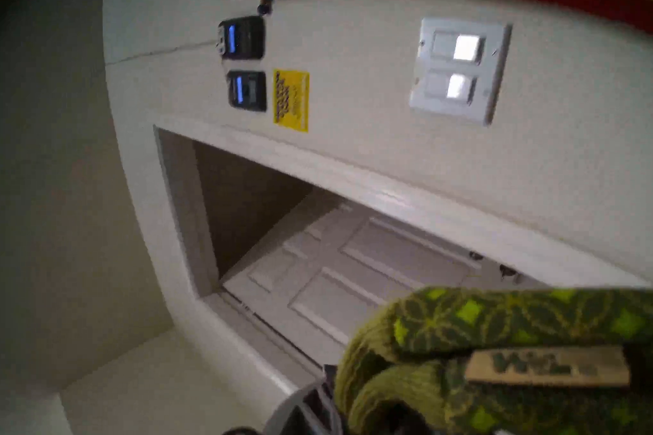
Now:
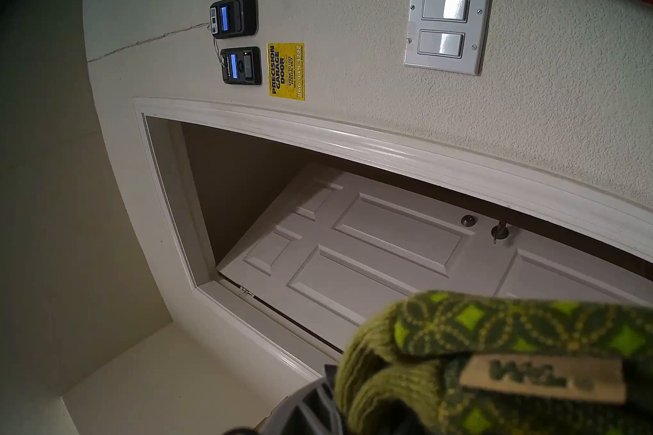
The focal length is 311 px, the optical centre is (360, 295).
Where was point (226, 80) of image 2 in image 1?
[232, 103]
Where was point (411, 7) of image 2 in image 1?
[421, 44]
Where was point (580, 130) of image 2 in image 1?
[597, 194]
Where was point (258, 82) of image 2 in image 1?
[263, 108]
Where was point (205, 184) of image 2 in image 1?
[214, 198]
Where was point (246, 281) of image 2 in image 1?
[247, 297]
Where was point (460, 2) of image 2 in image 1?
[474, 41]
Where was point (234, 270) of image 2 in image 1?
[237, 285]
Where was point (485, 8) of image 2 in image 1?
[501, 49]
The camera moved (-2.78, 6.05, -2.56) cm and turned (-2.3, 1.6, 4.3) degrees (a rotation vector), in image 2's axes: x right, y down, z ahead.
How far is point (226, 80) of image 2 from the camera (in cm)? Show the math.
Match in image 1: (232, 103)
Lens distortion: too large to triangulate
Depth by eye ≈ 62.7 cm
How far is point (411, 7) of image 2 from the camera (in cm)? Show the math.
Match in image 1: (421, 44)
Lens distortion: too large to triangulate
Depth by eye ≈ 36.6 cm
